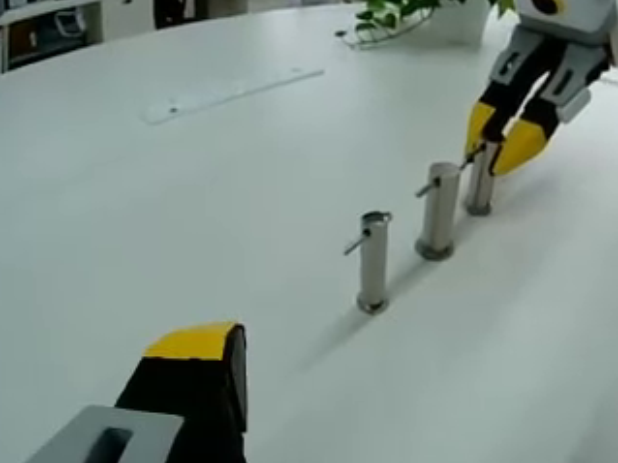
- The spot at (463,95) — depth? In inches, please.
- approximately 20.8 inches
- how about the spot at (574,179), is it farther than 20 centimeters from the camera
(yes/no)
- yes
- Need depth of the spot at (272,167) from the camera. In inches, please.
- approximately 14.7 inches
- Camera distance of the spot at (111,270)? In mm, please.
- approximately 267 millimeters
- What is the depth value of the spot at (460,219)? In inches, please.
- approximately 11.8 inches
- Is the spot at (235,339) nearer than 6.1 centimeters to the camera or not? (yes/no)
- no
